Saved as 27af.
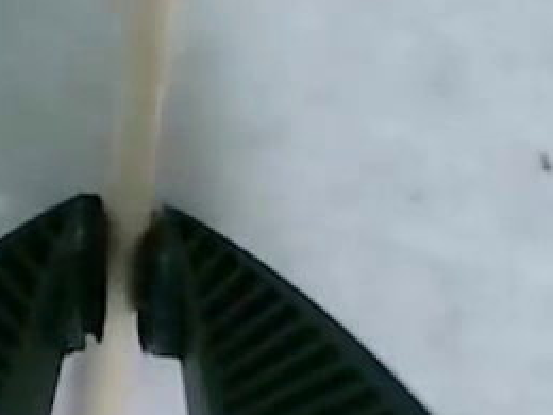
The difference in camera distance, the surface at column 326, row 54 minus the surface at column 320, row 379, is 21 mm.
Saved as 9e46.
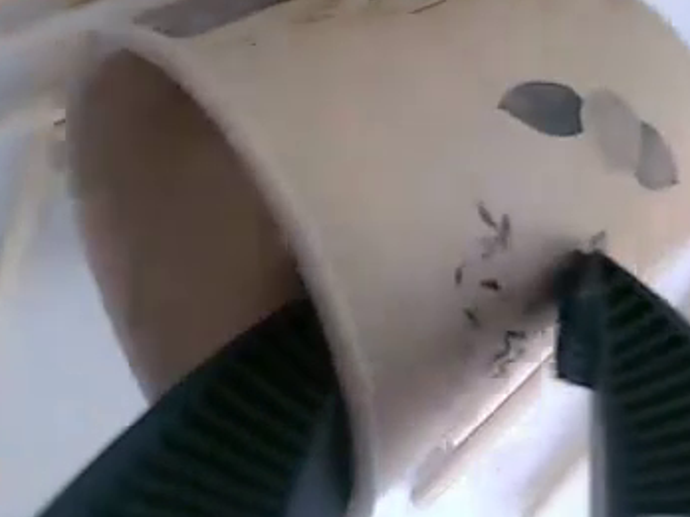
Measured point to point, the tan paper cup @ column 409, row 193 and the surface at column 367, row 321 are 18 mm apart.
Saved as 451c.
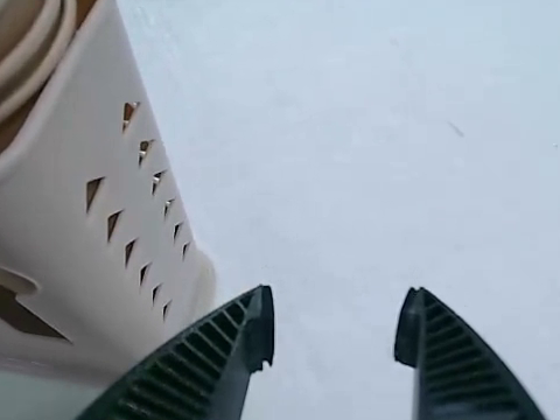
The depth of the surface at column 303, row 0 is 361 mm.
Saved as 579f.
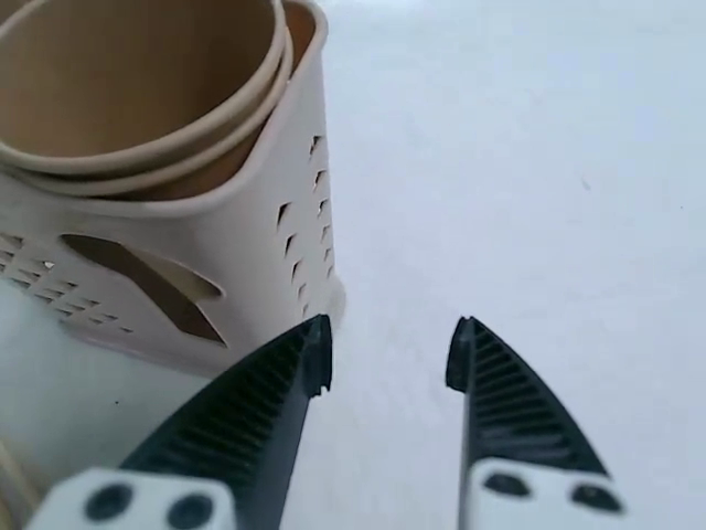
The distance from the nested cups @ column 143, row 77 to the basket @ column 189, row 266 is 65 mm.
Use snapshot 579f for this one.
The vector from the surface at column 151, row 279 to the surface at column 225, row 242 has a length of 57 mm.
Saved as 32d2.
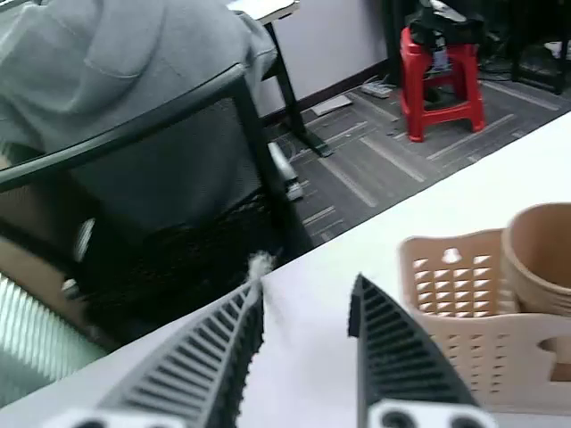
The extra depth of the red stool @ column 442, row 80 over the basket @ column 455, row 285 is 1517 mm.
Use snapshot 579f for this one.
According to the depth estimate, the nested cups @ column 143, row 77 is 155 mm from the camera.
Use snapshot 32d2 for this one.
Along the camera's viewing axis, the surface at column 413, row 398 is 81 mm out.
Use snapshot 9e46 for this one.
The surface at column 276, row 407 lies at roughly 105 mm from the camera.
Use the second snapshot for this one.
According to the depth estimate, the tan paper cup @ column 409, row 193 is 113 mm from the camera.
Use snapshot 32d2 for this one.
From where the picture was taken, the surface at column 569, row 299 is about 228 mm away.
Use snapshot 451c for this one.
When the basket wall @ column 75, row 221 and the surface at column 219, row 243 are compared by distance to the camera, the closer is the basket wall @ column 75, row 221.
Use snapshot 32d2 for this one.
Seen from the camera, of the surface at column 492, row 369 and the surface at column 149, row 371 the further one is the surface at column 492, row 369.
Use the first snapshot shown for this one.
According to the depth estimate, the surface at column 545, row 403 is 140 mm from the camera.
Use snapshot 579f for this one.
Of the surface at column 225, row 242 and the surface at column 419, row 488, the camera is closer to the surface at column 225, row 242.
